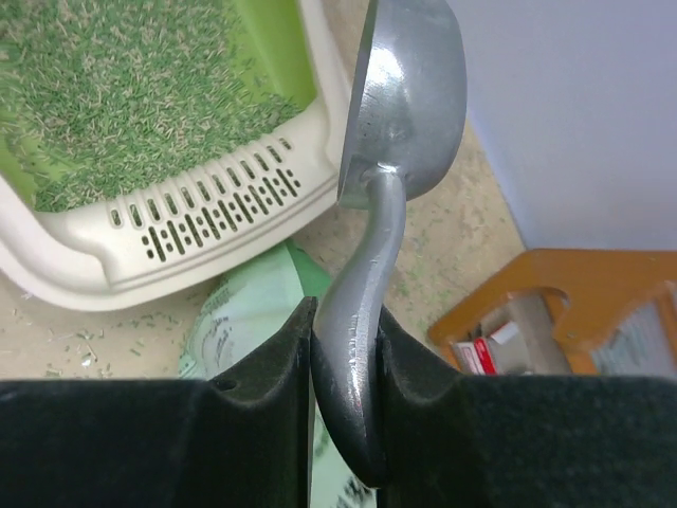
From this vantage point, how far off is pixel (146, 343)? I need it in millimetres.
Approx. 365 millimeters.
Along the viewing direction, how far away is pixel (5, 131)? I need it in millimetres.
Approx. 318 millimeters.
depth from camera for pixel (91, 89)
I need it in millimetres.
Approx. 338 millimeters.
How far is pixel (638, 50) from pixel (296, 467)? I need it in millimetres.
Approx. 415 millimeters.
